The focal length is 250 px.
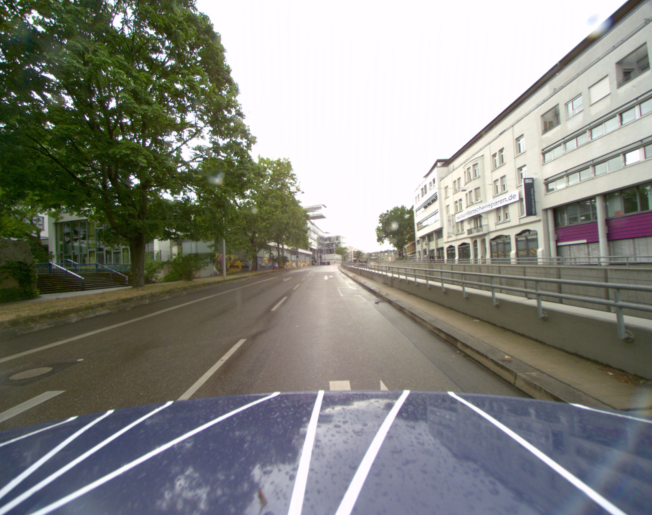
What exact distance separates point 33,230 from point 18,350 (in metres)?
35.9

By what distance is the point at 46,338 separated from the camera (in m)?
6.22

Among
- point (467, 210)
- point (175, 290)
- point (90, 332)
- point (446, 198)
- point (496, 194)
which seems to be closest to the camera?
point (90, 332)

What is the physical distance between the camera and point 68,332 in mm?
6683

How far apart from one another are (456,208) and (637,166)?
24.1m

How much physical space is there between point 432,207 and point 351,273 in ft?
109

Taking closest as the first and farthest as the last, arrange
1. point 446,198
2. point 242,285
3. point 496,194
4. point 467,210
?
point 242,285 < point 496,194 < point 467,210 < point 446,198

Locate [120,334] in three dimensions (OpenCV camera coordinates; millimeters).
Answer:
(-5321, 1996, 6382)

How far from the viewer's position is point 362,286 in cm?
1455

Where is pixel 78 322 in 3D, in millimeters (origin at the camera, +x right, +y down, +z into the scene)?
(-7608, 1997, 7566)

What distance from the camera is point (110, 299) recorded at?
35.6ft

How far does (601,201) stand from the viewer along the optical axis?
21.2m

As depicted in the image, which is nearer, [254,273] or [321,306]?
[321,306]

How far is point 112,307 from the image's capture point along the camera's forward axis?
9.42 m

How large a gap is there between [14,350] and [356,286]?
13.0m

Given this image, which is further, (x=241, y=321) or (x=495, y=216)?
(x=495, y=216)

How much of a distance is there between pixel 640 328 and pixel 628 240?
2671cm

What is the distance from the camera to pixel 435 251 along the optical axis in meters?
56.7

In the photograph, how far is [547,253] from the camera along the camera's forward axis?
25.9m

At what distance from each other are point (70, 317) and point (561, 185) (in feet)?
124

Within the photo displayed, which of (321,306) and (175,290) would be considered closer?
(321,306)

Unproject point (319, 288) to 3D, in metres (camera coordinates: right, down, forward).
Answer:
(-0.43, 1.86, 15.01)

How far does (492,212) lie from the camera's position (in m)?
33.7
